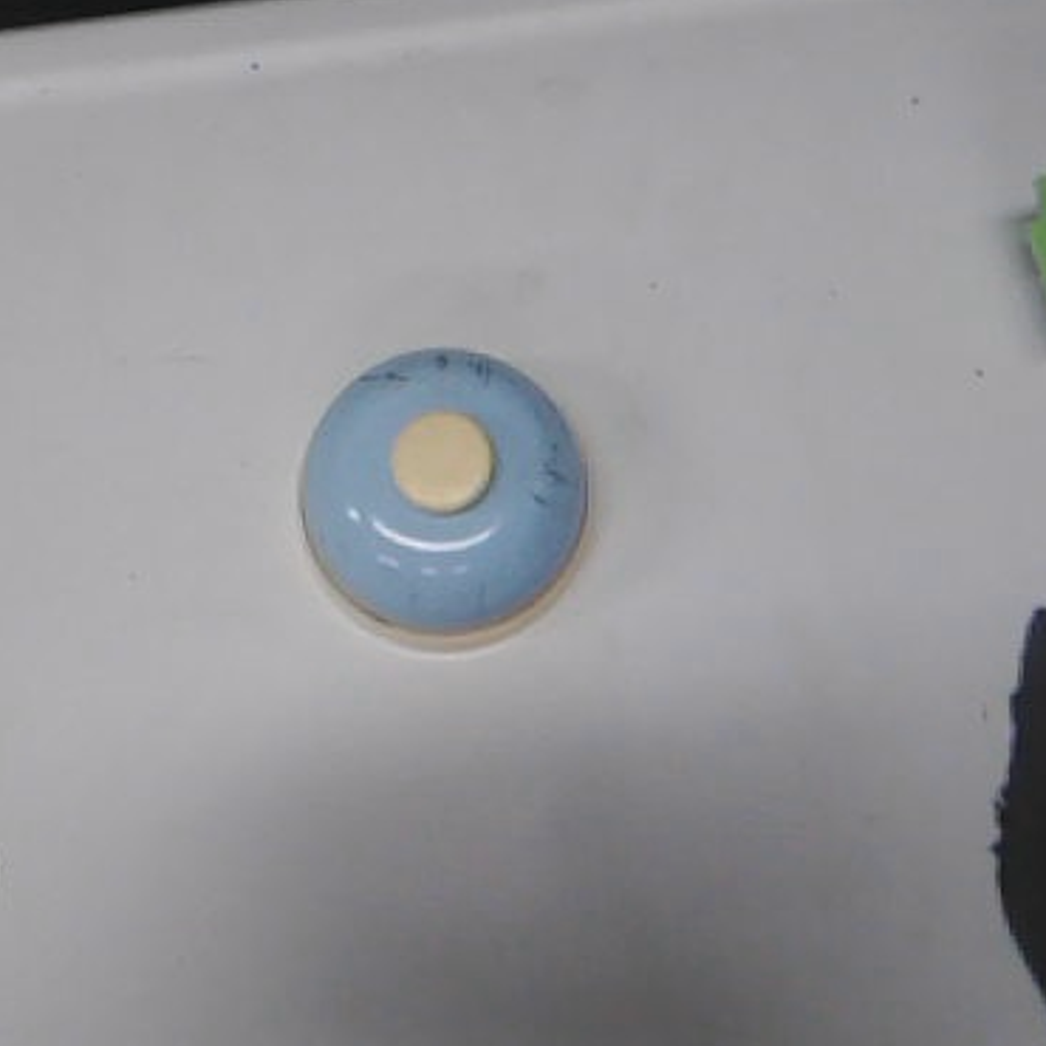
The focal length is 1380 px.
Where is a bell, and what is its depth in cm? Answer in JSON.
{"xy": [442, 493], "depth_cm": 26.9}
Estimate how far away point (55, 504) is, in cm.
30.8
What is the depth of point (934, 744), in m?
0.298
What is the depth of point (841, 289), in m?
0.329
